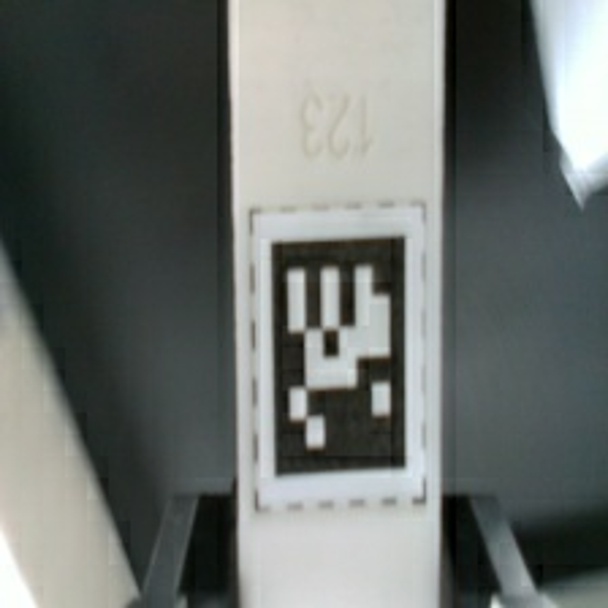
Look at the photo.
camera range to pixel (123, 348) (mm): 123
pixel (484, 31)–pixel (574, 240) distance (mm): 41
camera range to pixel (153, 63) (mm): 106
